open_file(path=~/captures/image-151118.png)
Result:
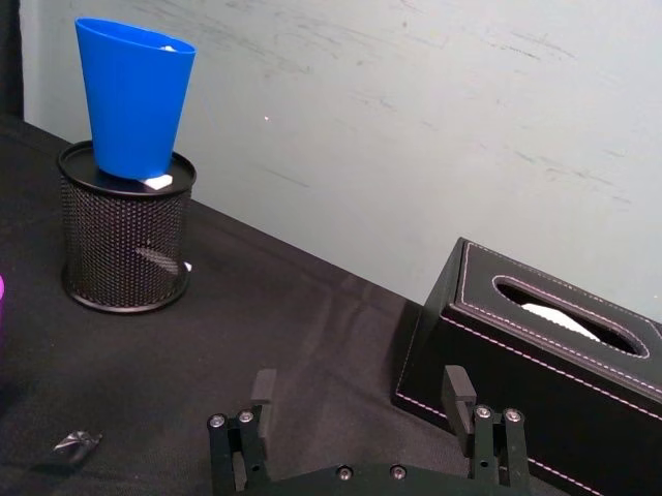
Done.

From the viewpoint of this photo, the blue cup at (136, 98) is 22.3cm away.
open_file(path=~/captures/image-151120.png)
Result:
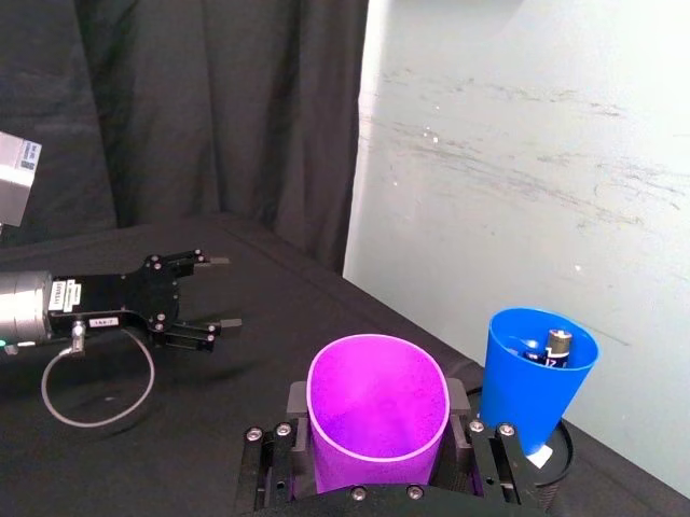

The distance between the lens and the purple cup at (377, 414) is 17.3cm.
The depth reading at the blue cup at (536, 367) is 23.4cm.
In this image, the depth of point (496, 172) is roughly 75.0cm.
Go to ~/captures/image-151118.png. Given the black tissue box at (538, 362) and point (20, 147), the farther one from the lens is point (20, 147).
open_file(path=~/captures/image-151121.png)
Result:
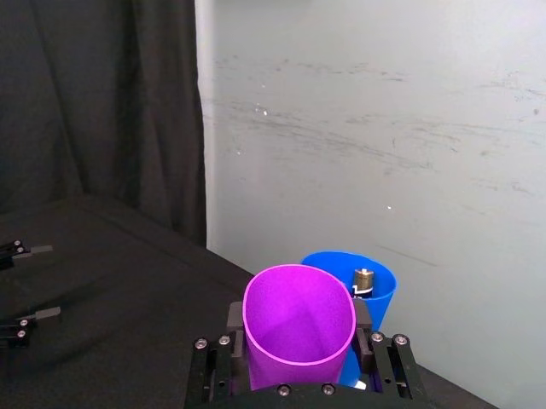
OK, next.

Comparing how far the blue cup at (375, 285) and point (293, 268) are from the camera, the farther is the blue cup at (375, 285).
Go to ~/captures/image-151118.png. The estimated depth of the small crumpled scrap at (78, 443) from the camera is 20.5cm.
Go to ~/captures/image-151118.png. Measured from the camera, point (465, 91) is 60.6cm away.
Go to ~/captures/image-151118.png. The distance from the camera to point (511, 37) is 56.3cm.
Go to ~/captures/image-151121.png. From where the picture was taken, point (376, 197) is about 67.0cm away.
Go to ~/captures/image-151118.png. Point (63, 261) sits 31.5cm from the camera.
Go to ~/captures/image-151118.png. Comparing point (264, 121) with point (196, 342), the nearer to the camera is point (196, 342).
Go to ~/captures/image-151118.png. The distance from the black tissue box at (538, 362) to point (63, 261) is 34.6cm.
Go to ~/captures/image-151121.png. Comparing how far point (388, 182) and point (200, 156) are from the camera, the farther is point (200, 156).
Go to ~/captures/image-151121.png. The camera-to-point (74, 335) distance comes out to 39.6cm.
